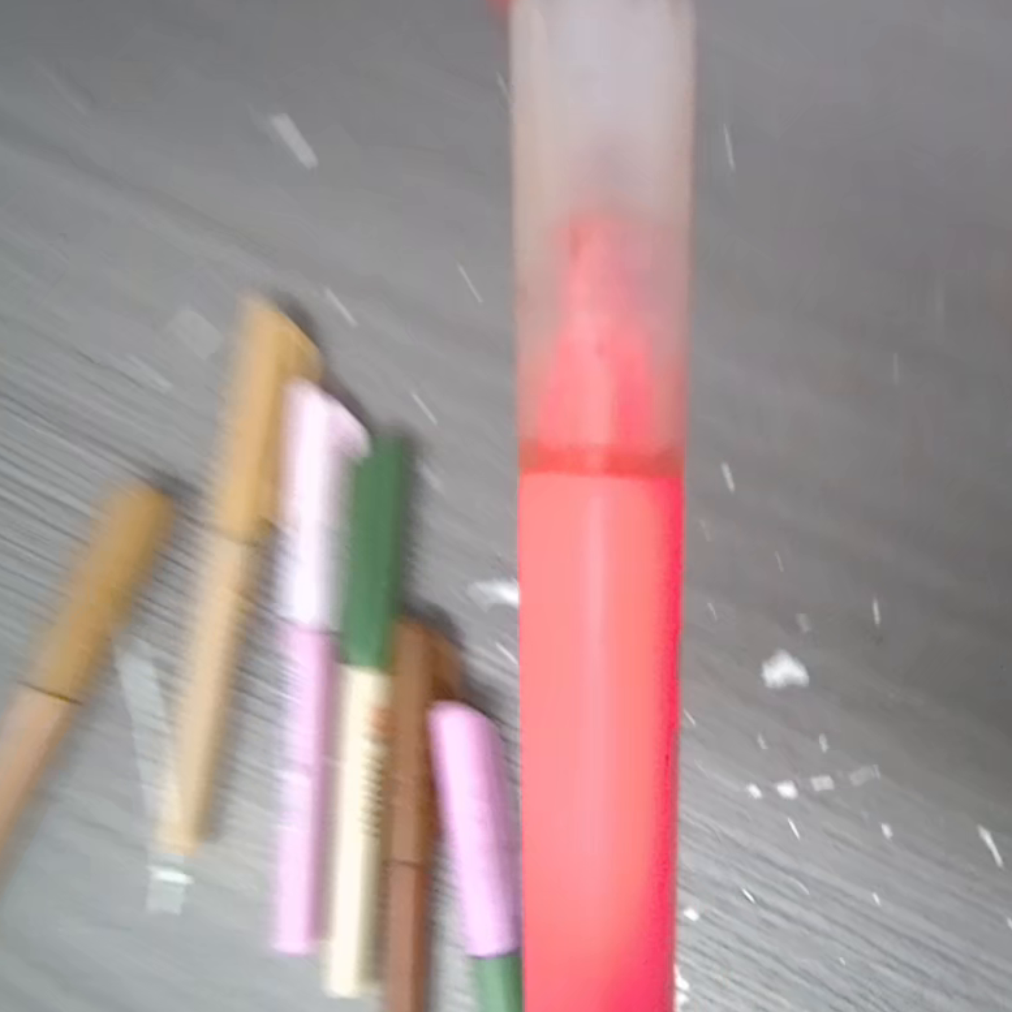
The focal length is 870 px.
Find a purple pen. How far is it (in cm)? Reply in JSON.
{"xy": [327, 438], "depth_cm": 22.8}
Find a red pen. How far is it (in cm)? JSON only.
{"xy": [604, 25], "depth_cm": 7.0}
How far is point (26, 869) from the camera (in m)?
0.24
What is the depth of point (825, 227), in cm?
23.1
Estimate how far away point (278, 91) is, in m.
0.25
